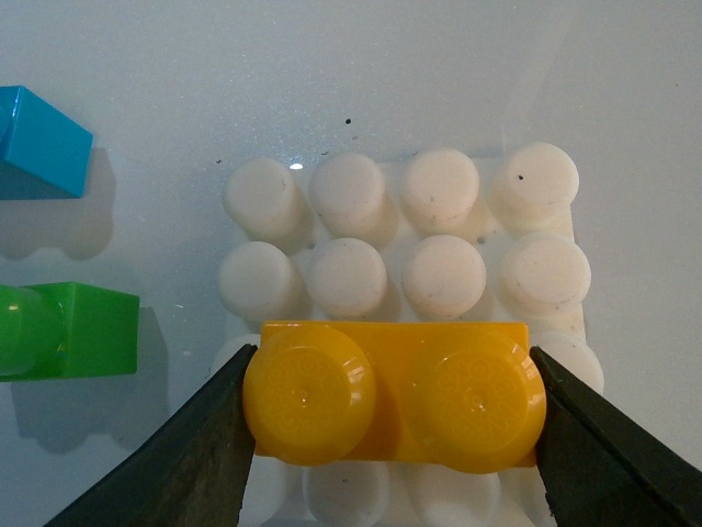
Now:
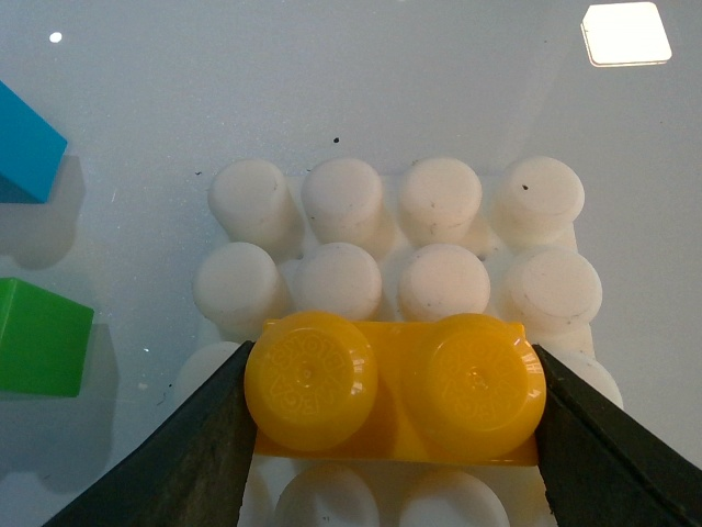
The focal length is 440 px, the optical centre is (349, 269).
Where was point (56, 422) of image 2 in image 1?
[118, 391]
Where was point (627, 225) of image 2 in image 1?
[619, 202]
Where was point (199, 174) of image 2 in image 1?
[219, 162]
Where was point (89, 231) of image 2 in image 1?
[124, 222]
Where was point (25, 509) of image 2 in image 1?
[104, 460]
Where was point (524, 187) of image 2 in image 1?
[520, 177]
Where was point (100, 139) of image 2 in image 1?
[123, 133]
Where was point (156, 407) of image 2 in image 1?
[201, 377]
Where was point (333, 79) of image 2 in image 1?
[340, 62]
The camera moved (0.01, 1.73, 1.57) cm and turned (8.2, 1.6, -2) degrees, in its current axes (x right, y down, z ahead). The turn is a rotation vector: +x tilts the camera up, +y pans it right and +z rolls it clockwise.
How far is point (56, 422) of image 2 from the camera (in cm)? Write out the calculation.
In image 1: (118, 391)
Lens distortion: small
Corrected for the turn = (118, 391) rotated by (-8.2, -1.6, 2) degrees = (84, 456)
Disparity in y = 456 − 422 = 34 px
Pixels from centre = 456 − 269 = 187 px
Depth = (focal length × move down − pixels from centre × move ahead) / disparity = (440 × 1.73 − 187 × 1.57) / 34 = (761.2 − 293.59) / 34 = 467.61 / 34 = 13.8 cm
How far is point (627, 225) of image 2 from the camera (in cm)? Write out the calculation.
In image 1: (619, 202)
Lens distortion: small
Corrected for the turn = (619, 202) rotated by (-8.2, -1.6, 2) degrees = (601, 275)
Disparity in y = 275 − 225 = 50 px
Pixels from centre = 275 − 269 = 6 px
Depth = (focal length × move down − pixels from centre × move ahead) / disparity = (440 × 1.73 − 6 × 1.57) / 50 = (761.2 − 9.42) / 50 = 751.78 / 50 = 15.0 cm
